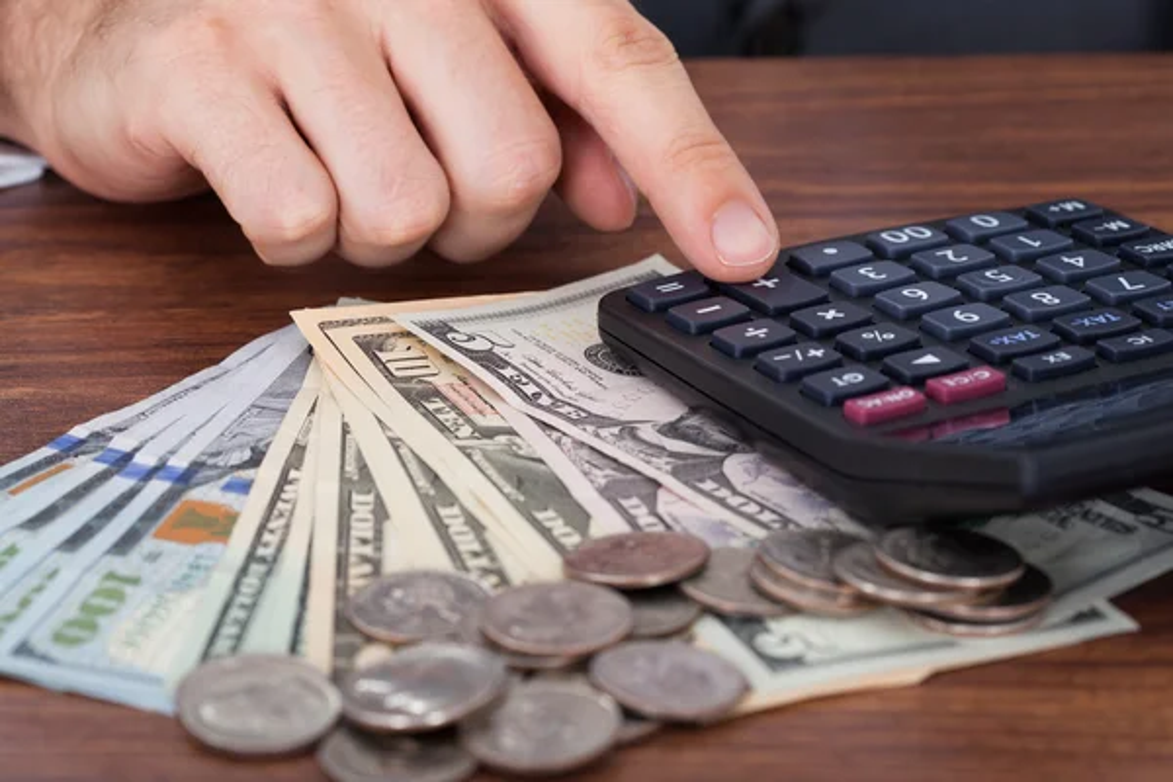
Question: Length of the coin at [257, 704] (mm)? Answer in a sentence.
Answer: It measures roughly 23 mm.

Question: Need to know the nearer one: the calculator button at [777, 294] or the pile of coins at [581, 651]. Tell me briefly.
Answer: the pile of coins

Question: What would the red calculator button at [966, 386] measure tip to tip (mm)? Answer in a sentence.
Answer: I make the red calculator button at [966, 386] about 13 mm.

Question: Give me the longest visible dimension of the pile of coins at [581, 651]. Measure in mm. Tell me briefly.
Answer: Somewhere around 125 mm.

